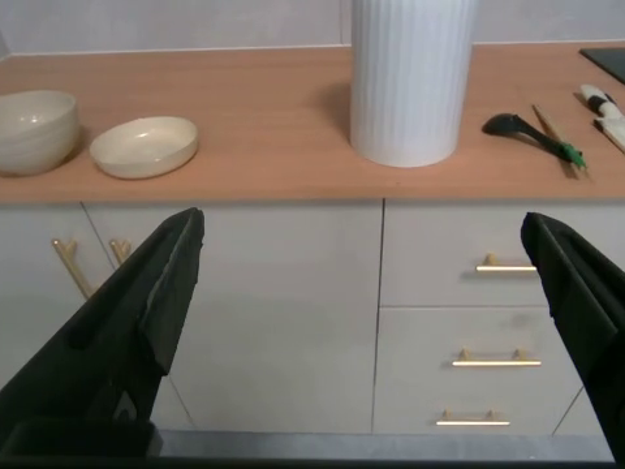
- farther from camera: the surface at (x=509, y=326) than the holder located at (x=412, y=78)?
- Yes
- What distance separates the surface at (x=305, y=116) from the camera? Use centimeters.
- 60.7 centimeters
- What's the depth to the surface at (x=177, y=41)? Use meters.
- 0.917 meters
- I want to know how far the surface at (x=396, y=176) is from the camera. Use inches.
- 18.6 inches
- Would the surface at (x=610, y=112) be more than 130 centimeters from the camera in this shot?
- No
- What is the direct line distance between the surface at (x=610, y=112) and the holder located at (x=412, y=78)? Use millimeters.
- 338 millimeters
